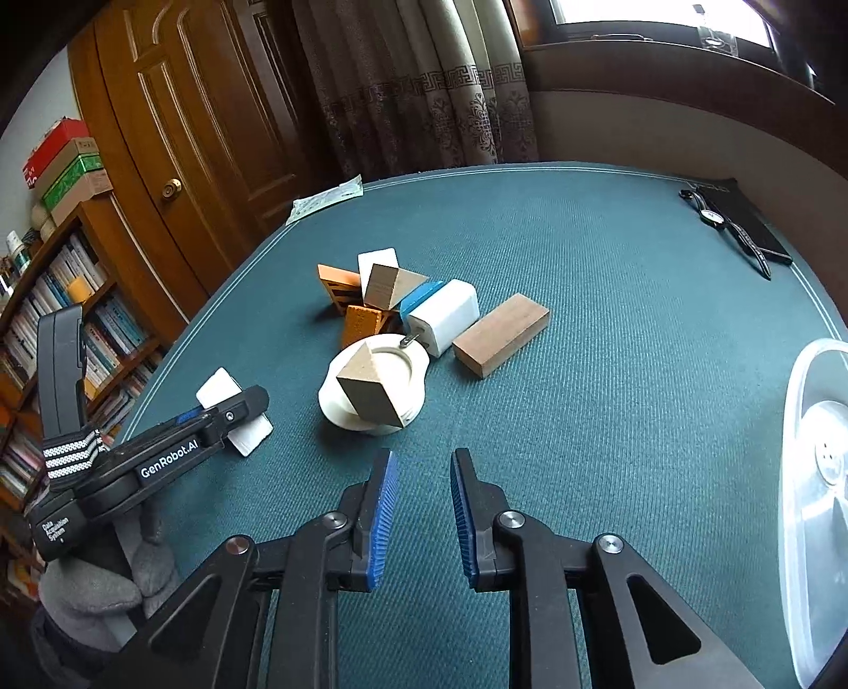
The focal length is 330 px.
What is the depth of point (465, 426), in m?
0.17
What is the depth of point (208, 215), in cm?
80.5
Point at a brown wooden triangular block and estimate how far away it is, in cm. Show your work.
Location: (390, 283)
Opposite edges: (389, 309), (401, 268)
Size in pixels = √((401 − 389)² + (309 − 268)²) = 43 px
True size ≈ 2.7 cm
Distance = focal length × true size ÷ size in pixels = 330 × 2.7 ÷ 43 = 20.7 cm
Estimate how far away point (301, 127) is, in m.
0.80
